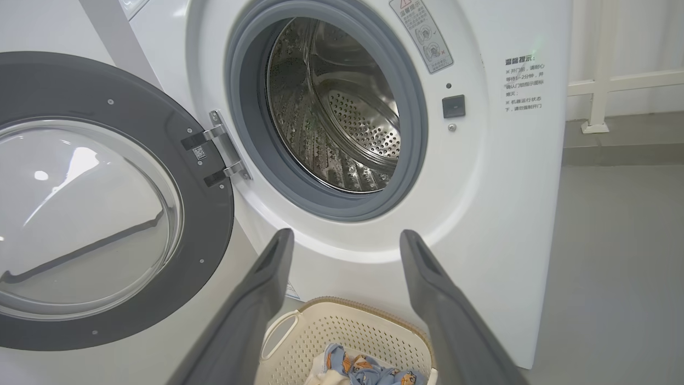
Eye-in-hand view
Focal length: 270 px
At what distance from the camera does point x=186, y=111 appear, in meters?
0.428
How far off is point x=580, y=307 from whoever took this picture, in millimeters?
489
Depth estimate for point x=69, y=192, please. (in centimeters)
37.8
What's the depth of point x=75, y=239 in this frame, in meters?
0.398
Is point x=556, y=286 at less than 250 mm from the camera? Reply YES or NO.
NO
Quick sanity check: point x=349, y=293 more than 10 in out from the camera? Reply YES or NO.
YES
